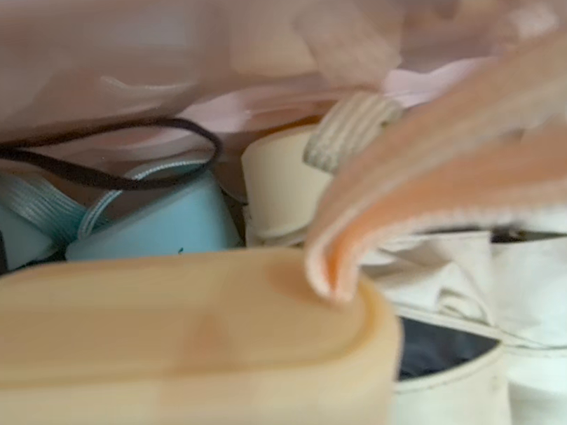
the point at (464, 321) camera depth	12 centimeters.
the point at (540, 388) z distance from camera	14 centimeters.
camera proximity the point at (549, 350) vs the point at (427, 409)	The point at (427, 409).
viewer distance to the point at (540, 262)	13 centimeters.
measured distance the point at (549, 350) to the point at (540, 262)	2 centimeters.
